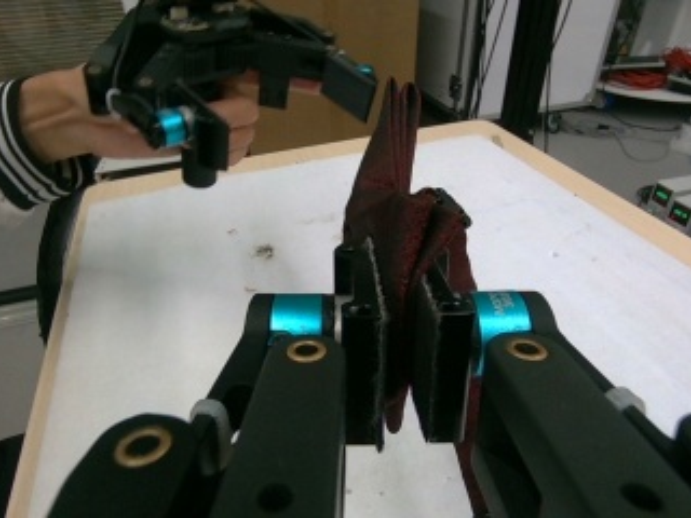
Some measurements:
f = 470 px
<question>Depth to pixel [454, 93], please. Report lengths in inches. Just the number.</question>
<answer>86.1</answer>
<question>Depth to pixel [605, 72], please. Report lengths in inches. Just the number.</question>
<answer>101.2</answer>
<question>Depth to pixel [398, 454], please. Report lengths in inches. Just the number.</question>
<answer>10.6</answer>
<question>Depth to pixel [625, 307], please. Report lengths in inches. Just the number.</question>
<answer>14.3</answer>
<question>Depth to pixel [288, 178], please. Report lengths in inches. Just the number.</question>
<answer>22.3</answer>
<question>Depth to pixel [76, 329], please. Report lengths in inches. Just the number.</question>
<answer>14.4</answer>
